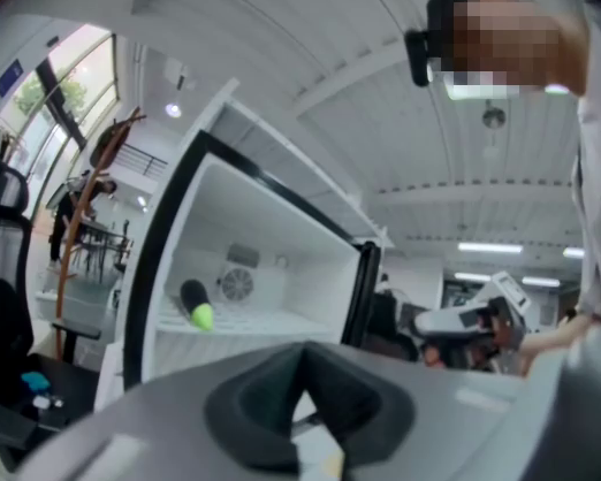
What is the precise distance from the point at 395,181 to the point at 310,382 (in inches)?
107.03

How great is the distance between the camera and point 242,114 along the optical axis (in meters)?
0.732

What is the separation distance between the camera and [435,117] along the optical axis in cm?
119.4

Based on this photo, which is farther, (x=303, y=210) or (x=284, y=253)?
(x=284, y=253)

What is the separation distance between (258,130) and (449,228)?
11.972 ft

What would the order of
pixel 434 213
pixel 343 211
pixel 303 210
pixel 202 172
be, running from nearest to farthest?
1. pixel 202 172
2. pixel 303 210
3. pixel 343 211
4. pixel 434 213

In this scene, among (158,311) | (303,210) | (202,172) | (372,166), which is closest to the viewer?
(158,311)

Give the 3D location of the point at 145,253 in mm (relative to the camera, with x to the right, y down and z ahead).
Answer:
(-143, 9, 129)

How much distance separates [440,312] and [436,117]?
1952 mm

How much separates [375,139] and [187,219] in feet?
6.807

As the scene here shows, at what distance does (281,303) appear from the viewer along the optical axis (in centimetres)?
47.1

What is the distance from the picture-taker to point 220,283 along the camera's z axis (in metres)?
0.356

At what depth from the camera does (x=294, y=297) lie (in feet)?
1.537

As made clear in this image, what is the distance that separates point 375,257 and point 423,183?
2414mm

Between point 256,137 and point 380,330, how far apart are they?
110.4 centimetres

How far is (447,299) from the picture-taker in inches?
184.20

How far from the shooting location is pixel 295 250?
18.78 inches

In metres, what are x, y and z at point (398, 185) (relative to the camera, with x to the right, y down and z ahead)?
(1.434, -0.824, 2.316)

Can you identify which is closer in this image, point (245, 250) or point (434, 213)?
point (245, 250)

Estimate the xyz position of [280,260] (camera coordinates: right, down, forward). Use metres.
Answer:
(-0.057, 0.056, 0.481)

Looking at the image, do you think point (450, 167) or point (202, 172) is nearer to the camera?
point (202, 172)

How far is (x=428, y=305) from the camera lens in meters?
3.747

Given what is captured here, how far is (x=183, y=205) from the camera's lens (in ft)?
0.509
